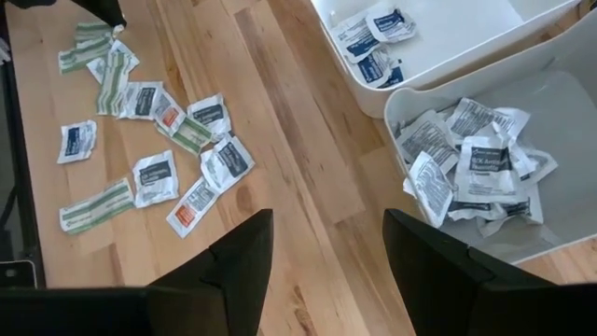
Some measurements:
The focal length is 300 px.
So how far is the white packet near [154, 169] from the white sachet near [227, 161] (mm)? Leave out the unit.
89
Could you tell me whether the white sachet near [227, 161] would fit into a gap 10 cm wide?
yes
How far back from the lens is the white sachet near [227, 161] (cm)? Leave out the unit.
32.1
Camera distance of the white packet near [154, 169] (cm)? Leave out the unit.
33.8
